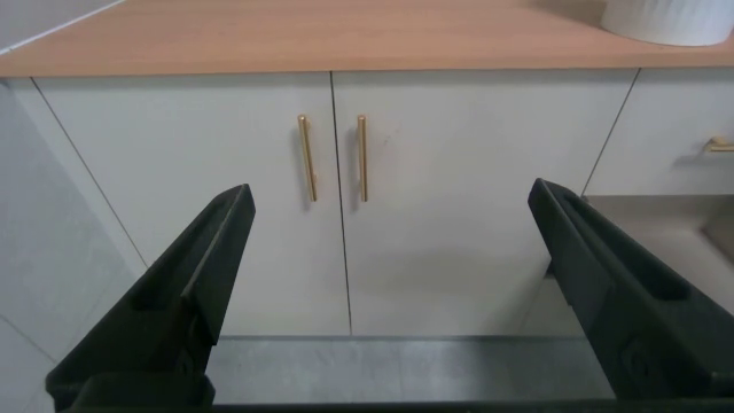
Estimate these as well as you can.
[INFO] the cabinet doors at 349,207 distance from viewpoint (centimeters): 59.8
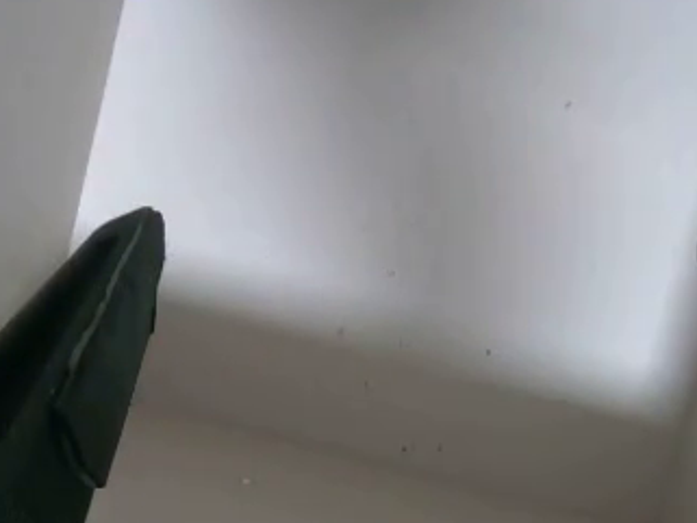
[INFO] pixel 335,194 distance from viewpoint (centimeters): 35.4
